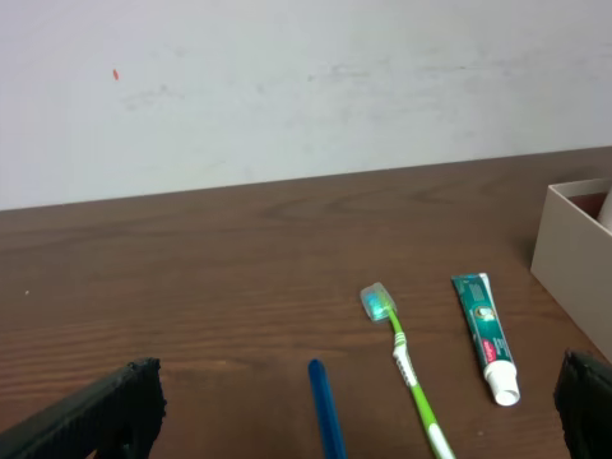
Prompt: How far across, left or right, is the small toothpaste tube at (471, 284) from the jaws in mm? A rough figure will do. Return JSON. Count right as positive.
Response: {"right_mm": 106}

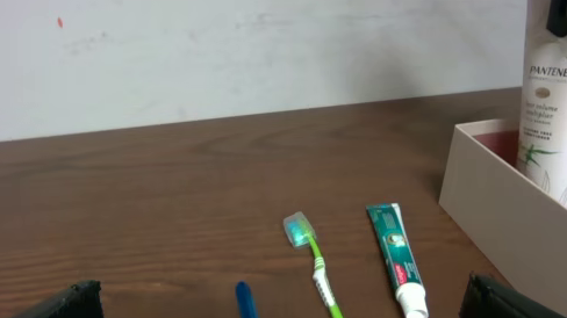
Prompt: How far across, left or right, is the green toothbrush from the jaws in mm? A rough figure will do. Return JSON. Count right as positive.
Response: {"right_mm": 23}

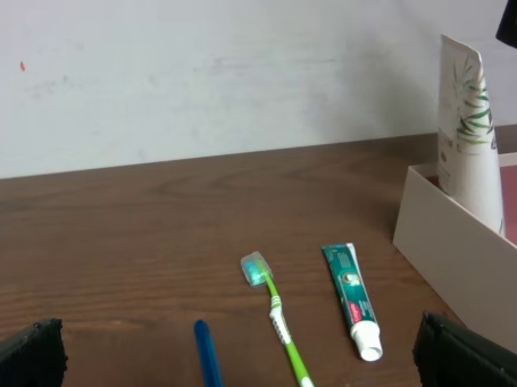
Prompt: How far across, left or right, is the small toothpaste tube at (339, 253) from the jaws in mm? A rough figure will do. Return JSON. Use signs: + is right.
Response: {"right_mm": 106}

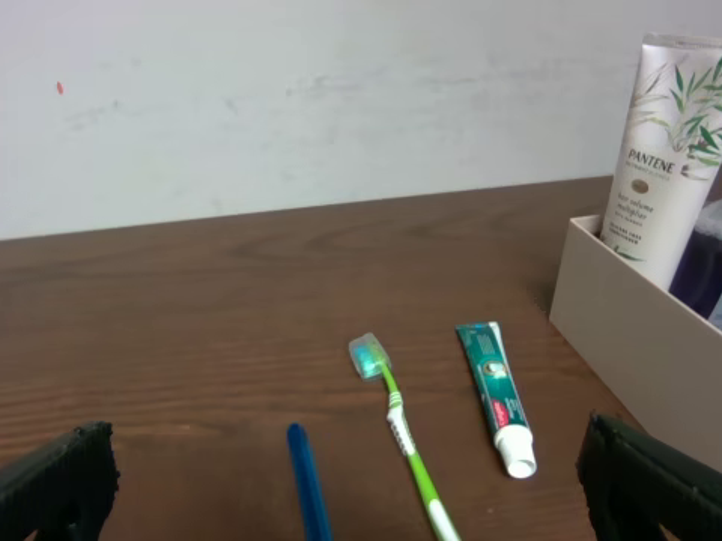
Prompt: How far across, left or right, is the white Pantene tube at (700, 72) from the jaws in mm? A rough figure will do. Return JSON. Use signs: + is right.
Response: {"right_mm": 194}

